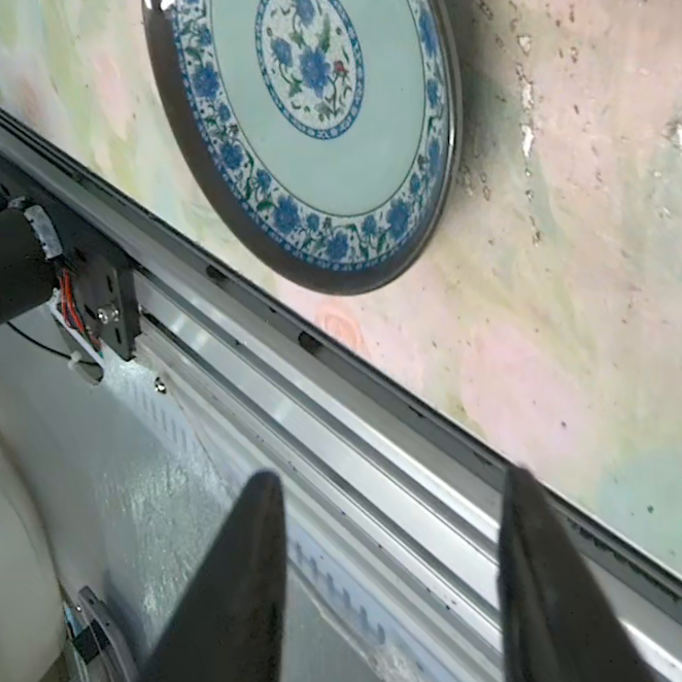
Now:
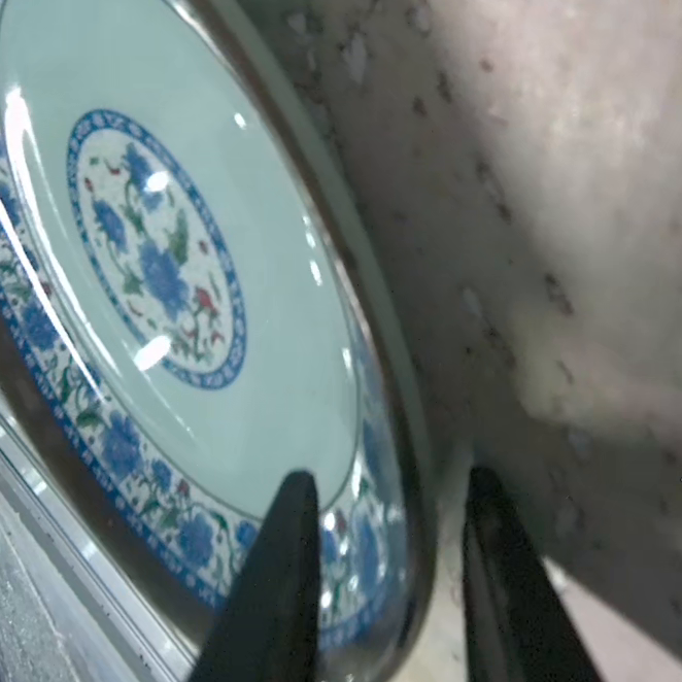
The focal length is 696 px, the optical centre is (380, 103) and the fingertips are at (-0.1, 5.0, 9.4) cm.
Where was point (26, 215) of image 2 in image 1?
[223, 82]
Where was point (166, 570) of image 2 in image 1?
[320, 269]
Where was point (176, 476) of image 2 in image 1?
[322, 218]
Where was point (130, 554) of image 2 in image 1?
[296, 271]
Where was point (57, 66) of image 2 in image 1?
out of view
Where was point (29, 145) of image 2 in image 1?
[227, 32]
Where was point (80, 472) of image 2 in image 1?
[261, 238]
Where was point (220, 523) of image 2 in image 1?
[352, 229]
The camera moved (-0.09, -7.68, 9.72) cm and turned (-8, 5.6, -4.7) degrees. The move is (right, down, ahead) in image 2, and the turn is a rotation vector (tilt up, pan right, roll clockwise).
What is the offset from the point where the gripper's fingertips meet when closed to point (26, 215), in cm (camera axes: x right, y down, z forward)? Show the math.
Match in image 1: (223, 82)
Lens distortion: small
Corrected for the turn = (223, 82) rotated by (8, -5.6, 4.7) degrees = (153, -35)
Disparity in y = -35 - 215 = -250 px
Pixels from centre = -35 - 103 = -138 px
Depth = (focal length · move down - pixels from centre · move ahead) / disparity = (696 · (-7.68) - (-138) · 9.72) / (-250) = (-5345.28 - (-1341.36)) / (-250) = -4003.92 / (-250) = 16.0 cm
Right of the camera ≈ -8.2 cm
Down from the camera ≈ 2.4 cm
Offset = (right, down, depth) - fingertips = (-8.2, 2.4, 16.0) - (-0.1, 5.0, 9.4) = (-8.1, -2.6, 6.6) cm
If I closed now, would that point be between the fingertips? no
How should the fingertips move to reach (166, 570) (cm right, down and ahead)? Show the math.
Match in image 1: (320, 269)
Lens distortion: small
Corrected for the turn = (320, 269) rotated by (8, -5.6, 4.7) degrees = (243, 162)
Disparity in y = 162 - 570 = -408 px
Pixels from centre = 162 - 103 = 59 px
Depth = (focal length · move down - pixels from centre · move ahead) / disparity = (696 · (-7.68) - 59 · 9.72) / (-408) = (-5345.28 - 573.48) / (-408) = -5918.76 / (-408) = 14.5 cm
Right of the camera ≈ -4.5 cm
Down from the camera ≈ 9.1 cm
Offset = (right, down, depth) - fingertips = (-4.5, 9.1, 14.5) - (-0.1, 5.0, 9.4) = (-4.4, 4.1, 5.1) cm
If I closed now, would that point be between the fingertips? no
